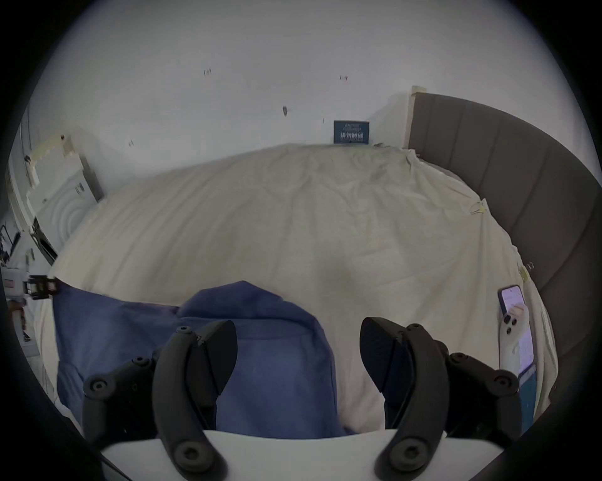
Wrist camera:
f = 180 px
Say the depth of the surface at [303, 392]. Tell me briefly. The z-distance from the camera to the surface at [303, 392] is 14.6 centimeters.
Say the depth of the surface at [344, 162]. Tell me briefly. The z-distance from the camera to the surface at [344, 162] is 53.6 centimeters.
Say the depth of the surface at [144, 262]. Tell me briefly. The z-distance from the camera to the surface at [144, 262] is 28.4 centimeters.
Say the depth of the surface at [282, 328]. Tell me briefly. The z-distance from the camera to the surface at [282, 328] is 19.6 centimeters.
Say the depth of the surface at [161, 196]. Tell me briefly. The z-distance from the camera to the surface at [161, 196] is 51.2 centimeters.
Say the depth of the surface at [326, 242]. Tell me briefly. The z-distance from the camera to the surface at [326, 242] is 29.2 centimeters.
